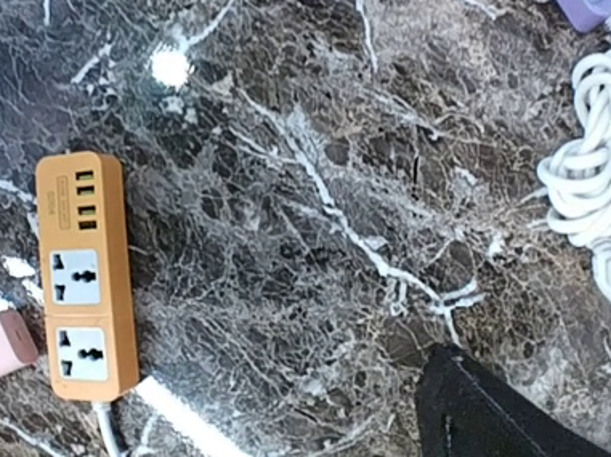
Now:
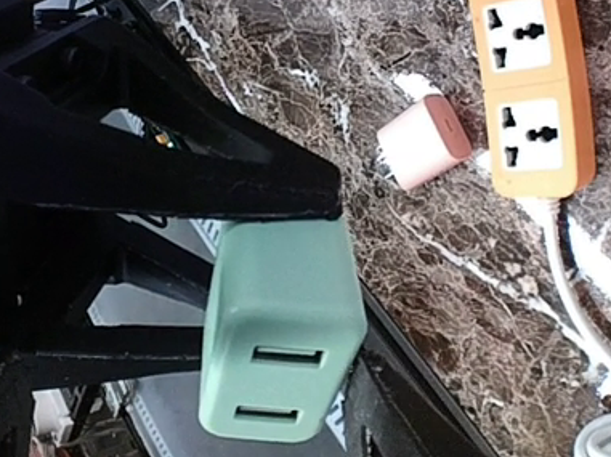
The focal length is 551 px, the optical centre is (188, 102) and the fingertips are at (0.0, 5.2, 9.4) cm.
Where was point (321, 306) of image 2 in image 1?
out of view
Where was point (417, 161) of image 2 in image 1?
out of view
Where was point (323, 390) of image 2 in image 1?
out of view
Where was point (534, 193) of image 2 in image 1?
[86, 396]
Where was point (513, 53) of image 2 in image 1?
[71, 291]
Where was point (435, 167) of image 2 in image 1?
[7, 368]
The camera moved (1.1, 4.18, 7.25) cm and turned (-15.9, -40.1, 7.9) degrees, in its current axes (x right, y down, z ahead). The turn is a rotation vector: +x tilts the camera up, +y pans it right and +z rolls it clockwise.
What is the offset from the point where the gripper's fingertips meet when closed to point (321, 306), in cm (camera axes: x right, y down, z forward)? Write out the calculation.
Same point in image 1: out of view, so can't triangulate
Estimated depth ~ 8.8 cm
Right of the camera ~ 2.3 cm
Down from the camera ~ 3.5 cm
From the fingertips = (right, down, depth) - fingertips = (2.3, 3.5, 8.8) - (0.0, 5.2, 9.4) = (2.3, -1.7, -0.6) cm
Between the fingers? maybe
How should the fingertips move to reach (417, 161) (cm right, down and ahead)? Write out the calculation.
Same point in image 1: out of view, so can't triangulate
Estimated depth ~ 29.3 cm
Right of the camera ~ 13.0 cm
Down from the camera ~ 3.3 cm
From the fingertips = (right, down, depth) - fingertips = (13.0, 3.3, 29.3) - (0.0, 5.2, 9.4) = (13.0, -1.9, 19.9) cm
Between the fingers? no
